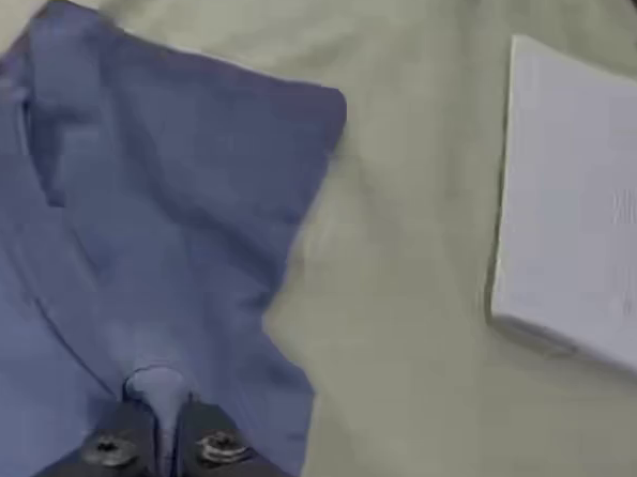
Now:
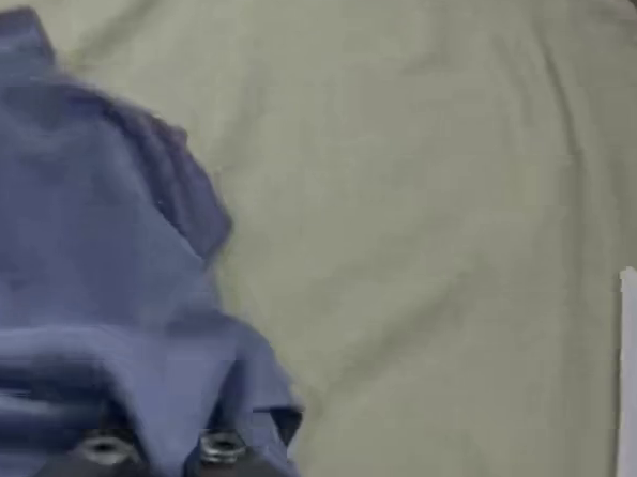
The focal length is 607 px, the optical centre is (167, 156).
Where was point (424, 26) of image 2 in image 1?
out of view
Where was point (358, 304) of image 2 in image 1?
[244, 59]
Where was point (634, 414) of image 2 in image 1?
[526, 139]
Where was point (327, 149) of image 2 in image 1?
out of view
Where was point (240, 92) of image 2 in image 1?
out of view
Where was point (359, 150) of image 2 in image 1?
out of view
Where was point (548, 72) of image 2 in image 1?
out of view
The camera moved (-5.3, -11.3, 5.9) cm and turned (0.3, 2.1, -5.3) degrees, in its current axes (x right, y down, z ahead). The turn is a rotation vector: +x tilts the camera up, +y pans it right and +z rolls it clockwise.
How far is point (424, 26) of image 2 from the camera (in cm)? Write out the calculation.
Match in image 1: out of view, so can't triangulate
Depth ≈ 47.4 cm
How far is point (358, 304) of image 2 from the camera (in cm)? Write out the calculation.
Match in image 1: (244, 59)
Lens distortion: too large to triangulate
Depth ≈ 26.1 cm
